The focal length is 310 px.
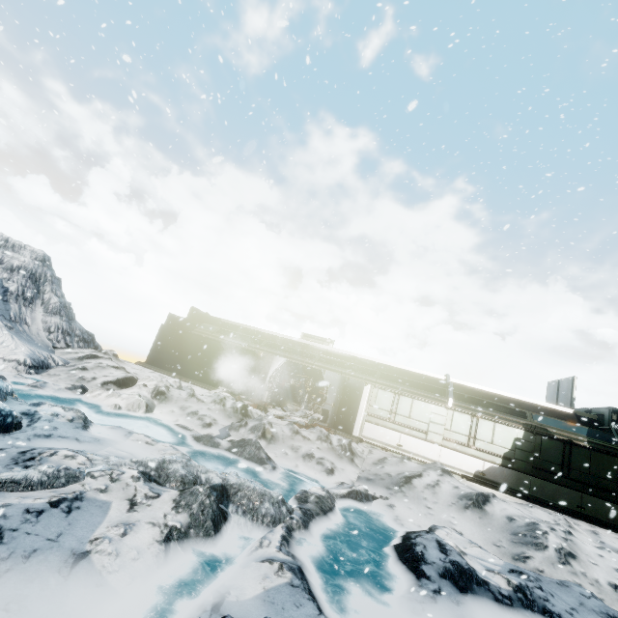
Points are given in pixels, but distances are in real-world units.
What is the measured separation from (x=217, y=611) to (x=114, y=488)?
268 centimetres

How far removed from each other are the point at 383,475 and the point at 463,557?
16.4ft

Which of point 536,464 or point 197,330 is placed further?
point 197,330

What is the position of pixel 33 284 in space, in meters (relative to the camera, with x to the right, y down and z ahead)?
(-15.17, -1.35, 17.00)

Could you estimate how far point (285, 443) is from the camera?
11914mm

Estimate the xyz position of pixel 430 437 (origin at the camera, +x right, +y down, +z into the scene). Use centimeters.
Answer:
(574, 610, 1462)

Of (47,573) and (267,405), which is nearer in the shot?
(47,573)

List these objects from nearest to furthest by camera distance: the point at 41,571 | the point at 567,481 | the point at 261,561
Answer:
the point at 41,571 < the point at 261,561 < the point at 567,481

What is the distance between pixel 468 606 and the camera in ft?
17.8

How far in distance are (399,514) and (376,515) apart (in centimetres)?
79

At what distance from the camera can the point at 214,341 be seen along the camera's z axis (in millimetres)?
19266

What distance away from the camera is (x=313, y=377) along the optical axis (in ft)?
78.8

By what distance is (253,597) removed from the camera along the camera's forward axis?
4008mm

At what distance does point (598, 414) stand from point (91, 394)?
918 inches

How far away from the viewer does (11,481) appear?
14.7 feet

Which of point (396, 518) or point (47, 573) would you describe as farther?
point (396, 518)

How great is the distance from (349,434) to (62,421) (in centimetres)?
1193

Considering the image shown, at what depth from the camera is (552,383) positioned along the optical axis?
21.1 metres

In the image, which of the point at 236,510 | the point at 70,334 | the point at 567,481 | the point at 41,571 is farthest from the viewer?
the point at 70,334

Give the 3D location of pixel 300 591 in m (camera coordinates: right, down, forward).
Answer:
(-0.11, 3.82, 4.18)

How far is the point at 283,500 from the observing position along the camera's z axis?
6.62 m

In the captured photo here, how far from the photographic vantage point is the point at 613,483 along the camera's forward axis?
40.9ft

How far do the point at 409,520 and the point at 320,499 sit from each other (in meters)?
3.06
